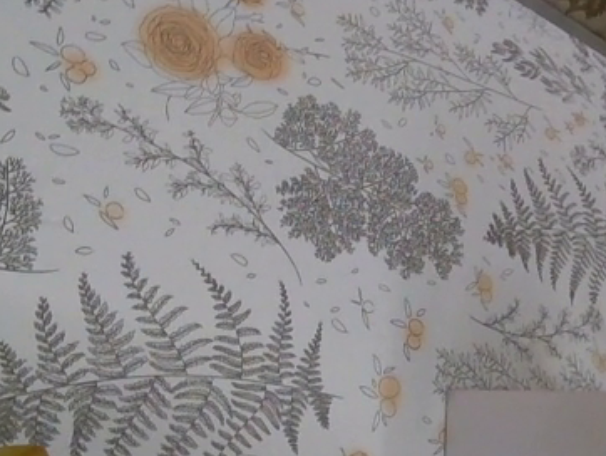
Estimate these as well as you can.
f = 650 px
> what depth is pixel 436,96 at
40.4 centimetres
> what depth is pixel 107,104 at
29.7 centimetres
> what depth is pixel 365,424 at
31.5 centimetres
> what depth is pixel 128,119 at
30.0 centimetres
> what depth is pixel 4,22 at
28.5 centimetres
